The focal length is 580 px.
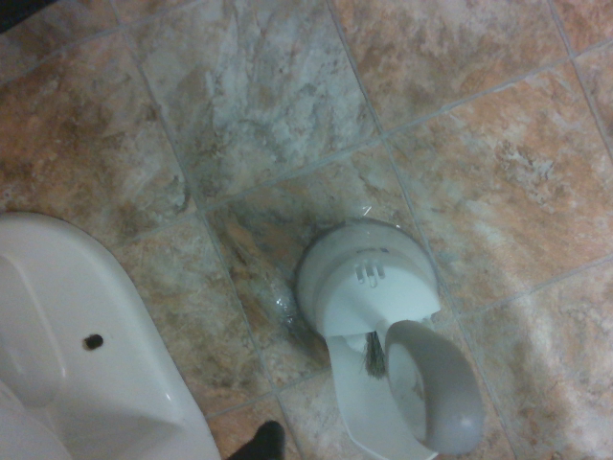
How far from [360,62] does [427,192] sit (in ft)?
0.475

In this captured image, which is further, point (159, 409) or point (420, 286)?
point (159, 409)

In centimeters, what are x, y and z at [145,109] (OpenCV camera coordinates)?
(-16.3, -11.5, 58.6)

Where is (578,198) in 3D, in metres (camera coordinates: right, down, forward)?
(0.266, -0.025, 0.575)

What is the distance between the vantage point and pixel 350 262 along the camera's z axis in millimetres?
445

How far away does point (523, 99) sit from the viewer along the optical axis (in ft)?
1.884

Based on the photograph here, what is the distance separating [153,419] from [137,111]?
304mm

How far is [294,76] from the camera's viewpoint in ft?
1.907

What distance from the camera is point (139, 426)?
56.4cm

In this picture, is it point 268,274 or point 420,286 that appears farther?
point 268,274

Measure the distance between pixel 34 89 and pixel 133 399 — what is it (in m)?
0.324

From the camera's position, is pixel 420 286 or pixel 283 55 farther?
pixel 283 55

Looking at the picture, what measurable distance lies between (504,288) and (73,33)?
0.497 meters

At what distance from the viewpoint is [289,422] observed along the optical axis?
0.590 m

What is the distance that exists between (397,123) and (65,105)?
333 millimetres

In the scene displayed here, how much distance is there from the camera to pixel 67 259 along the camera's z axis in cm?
57.3

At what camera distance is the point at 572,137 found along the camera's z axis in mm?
574

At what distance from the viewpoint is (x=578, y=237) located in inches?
22.65

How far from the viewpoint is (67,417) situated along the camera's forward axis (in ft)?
1.889

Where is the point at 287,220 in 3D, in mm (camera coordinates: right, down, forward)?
(-20, -3, 585)

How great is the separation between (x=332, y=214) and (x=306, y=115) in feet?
0.336
